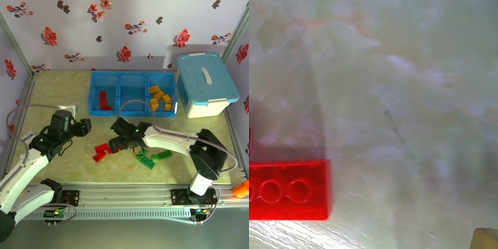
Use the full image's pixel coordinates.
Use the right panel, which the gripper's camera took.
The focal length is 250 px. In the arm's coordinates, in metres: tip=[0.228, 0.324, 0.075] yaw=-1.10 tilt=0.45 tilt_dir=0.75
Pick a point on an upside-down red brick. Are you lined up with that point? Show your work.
Upside-down red brick: at (271, 190)
Spot straight below the gripper: (358, 203)
Offset right in the image ≈ -0.046 m
Offset up in the image ≈ 0.012 m
Image right, in the arm's axes = (cos(yaw), sin(yaw)) = (cos(-1.10), sin(-1.10)) = (0.454, -0.891)
Image up, in the arm's axes = (-sin(yaw), cos(yaw)) = (0.891, 0.454)
Move = offset right × image right + offset up × image up = -0.046 × (0.454, -0.891) + 0.012 × (0.891, 0.454) = (-0.010, 0.046) m
New position = tip + move = (0.228, 0.324) + (-0.010, 0.046) = (0.218, 0.370) m
Distance to move = √((-0.010)² + 0.046²) = 0.047 m
Lined up (within 0.02 m)? 0.047 ≥ 0.02, so no
